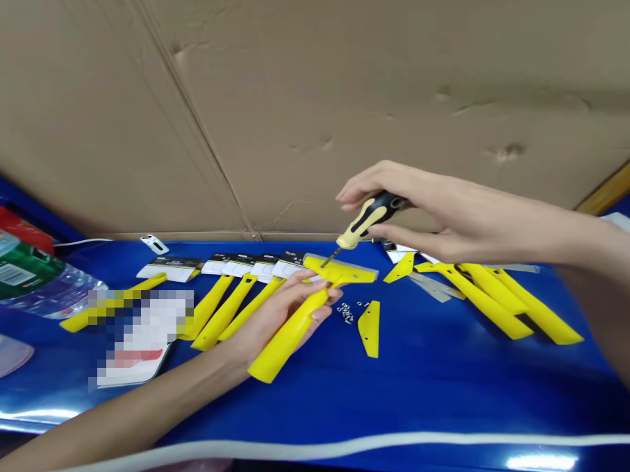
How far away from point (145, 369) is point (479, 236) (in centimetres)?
42.2

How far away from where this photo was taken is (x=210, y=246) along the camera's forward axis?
20.18 inches

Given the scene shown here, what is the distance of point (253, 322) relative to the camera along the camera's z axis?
24.7 cm

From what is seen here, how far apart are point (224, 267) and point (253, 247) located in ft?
0.257

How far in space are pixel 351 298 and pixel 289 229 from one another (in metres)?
0.234

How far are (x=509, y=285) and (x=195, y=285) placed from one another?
531mm

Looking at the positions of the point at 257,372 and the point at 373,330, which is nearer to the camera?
the point at 257,372

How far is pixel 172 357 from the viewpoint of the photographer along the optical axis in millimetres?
298

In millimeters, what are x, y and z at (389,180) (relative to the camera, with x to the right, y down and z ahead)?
(55, -54, 158)

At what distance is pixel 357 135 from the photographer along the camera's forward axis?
0.990 feet

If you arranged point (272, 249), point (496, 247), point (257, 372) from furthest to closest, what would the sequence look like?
1. point (272, 249)
2. point (257, 372)
3. point (496, 247)

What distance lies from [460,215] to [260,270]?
1.105 feet

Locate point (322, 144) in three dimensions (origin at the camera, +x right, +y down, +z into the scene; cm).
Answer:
(1.1, -17.3, 31.6)

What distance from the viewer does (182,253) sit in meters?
0.496

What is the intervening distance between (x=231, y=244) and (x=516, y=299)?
1.715 feet

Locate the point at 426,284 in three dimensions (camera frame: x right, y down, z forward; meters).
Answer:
(0.192, 0.110, 0.368)

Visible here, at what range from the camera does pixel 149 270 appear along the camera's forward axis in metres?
0.450

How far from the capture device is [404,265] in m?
0.395

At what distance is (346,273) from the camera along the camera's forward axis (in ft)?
0.963

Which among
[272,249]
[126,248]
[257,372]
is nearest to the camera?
[257,372]

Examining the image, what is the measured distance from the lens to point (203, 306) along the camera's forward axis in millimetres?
356

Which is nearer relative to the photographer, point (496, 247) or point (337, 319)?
point (496, 247)
